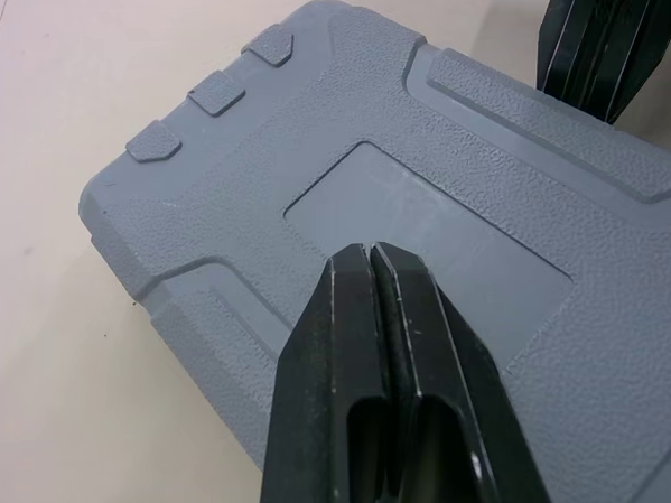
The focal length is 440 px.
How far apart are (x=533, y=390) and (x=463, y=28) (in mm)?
163

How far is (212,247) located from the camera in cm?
11.2

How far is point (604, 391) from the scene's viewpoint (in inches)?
3.12

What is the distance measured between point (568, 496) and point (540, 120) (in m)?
0.083

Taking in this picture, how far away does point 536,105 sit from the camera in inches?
4.35

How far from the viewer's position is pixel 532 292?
9.1 cm

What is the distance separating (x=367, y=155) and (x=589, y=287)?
0.202ft

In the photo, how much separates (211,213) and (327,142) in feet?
0.120

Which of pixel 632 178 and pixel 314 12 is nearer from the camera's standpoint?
pixel 632 178

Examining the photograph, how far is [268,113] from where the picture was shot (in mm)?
129

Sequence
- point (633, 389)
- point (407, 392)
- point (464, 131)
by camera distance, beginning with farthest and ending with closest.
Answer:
point (464, 131) → point (633, 389) → point (407, 392)

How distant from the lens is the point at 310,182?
0.382 ft

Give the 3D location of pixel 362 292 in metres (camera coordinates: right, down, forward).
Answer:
(0.004, 0.007, 0.070)

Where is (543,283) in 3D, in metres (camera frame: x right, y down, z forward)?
(0.044, 0.007, 0.091)

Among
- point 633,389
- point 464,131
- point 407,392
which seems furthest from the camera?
point 464,131

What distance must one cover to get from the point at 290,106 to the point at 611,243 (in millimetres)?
90

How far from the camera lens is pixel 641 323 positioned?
83 mm

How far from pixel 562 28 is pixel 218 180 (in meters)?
0.103

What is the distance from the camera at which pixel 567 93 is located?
0.119m

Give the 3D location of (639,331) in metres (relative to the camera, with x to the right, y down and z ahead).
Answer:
(0.059, 0.015, 0.082)

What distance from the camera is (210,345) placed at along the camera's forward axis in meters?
0.099

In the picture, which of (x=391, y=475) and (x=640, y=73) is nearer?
(x=391, y=475)
